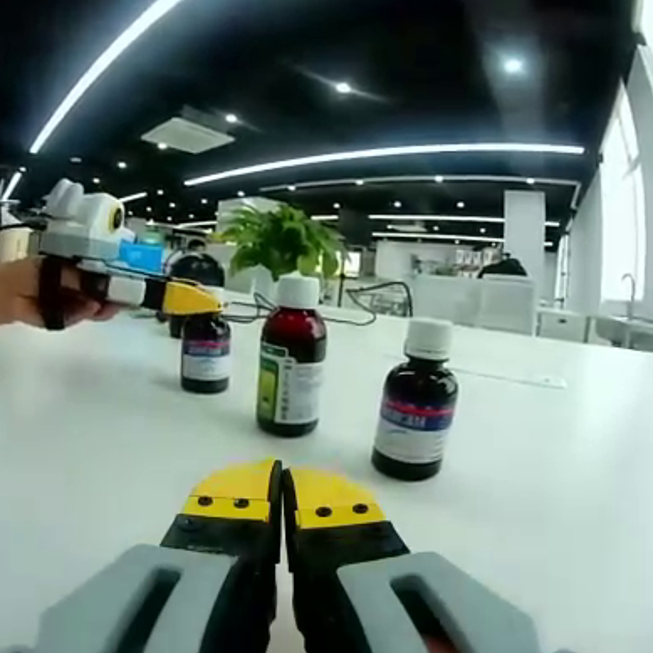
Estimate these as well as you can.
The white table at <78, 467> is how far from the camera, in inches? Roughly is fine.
6 inches, roughly.
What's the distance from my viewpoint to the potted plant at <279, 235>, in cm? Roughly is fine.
Somewhere near 96 centimeters.
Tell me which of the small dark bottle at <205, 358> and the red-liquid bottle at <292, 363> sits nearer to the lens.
Closer: the red-liquid bottle
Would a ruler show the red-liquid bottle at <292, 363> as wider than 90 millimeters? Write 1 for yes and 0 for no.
0
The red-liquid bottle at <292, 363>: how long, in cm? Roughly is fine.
Probably 12 centimeters.
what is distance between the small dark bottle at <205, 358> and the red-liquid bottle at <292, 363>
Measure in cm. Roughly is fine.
Approximately 11 centimeters.
